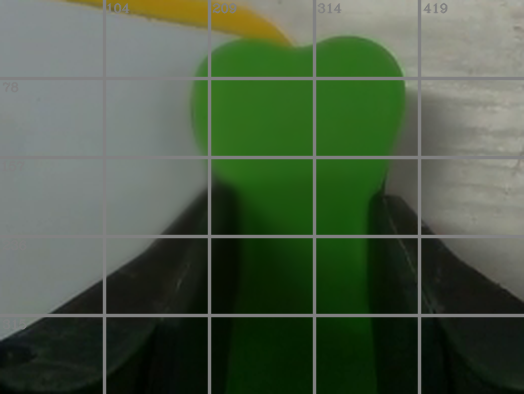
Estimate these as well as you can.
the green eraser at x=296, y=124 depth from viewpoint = 14.2 cm
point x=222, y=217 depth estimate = 12.8 cm
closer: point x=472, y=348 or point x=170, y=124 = Point x=472, y=348
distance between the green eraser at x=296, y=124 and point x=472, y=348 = 7.3 cm
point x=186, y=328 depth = 8.7 cm
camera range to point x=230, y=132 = 14.3 cm
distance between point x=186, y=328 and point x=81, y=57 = 8.2 cm
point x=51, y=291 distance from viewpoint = 15.8 cm
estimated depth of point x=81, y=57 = 15.4 cm
